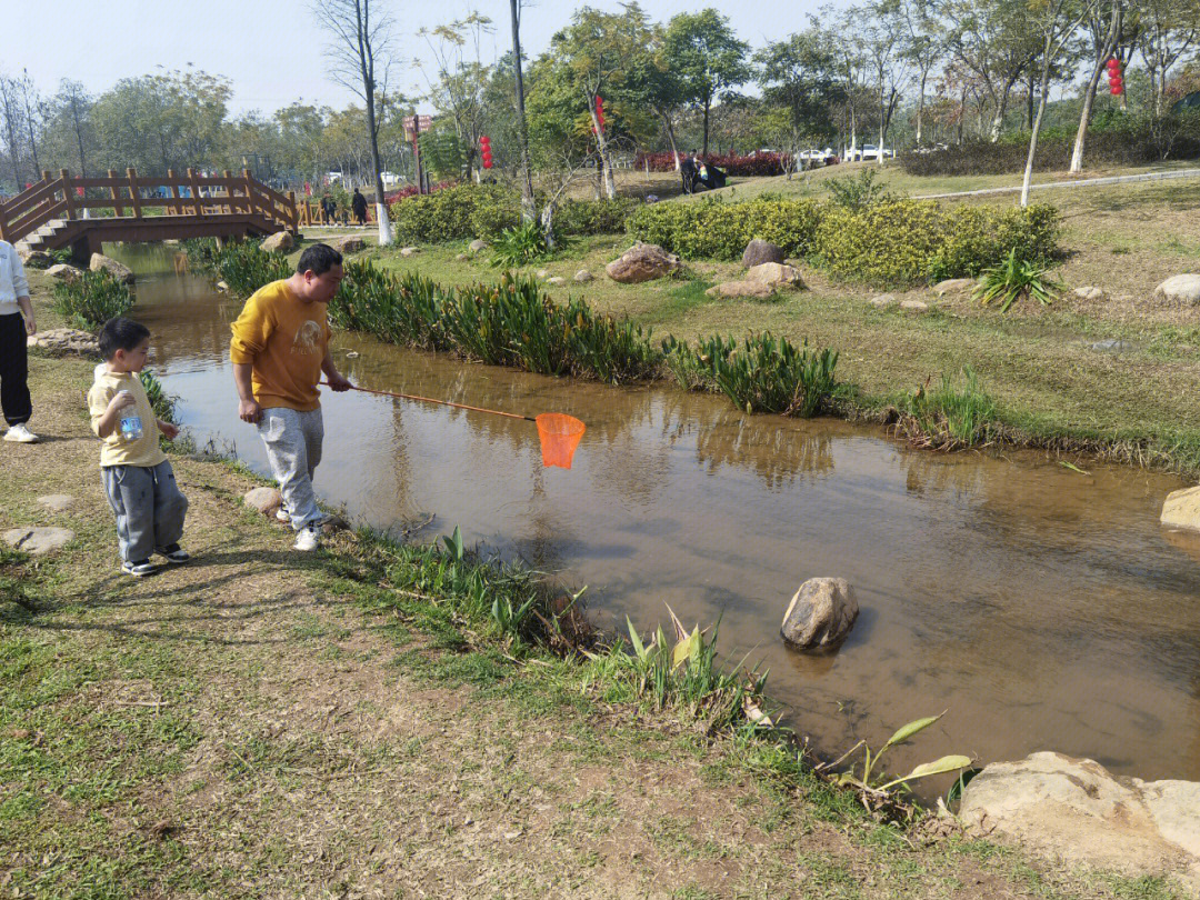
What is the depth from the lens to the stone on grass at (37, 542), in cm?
430.1
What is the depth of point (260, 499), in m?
5.160
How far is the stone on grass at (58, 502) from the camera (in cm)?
484.8
